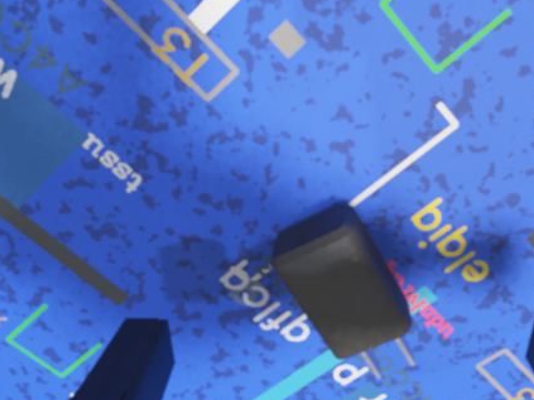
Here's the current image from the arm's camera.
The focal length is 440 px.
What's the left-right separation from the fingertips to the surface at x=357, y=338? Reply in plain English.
Measured left/right from the fingertips, the surface at x=357, y=338 sits 0.3 centimeters to the right.
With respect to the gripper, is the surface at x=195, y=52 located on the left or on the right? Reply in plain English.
The surface at x=195, y=52 is positioned to the gripper's left.
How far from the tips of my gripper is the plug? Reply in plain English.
The plug sits 1.8 centimeters from the gripper's fingertips.
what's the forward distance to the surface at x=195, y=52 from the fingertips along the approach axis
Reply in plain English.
Projected onto the approach axis, the distance from the fingertips to the surface at x=195, y=52 comes to 4.0 centimeters.
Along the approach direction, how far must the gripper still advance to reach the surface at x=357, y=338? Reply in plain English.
Along where the gripper points, the separation between its tips and the surface at x=357, y=338 is 1.7 centimeters.
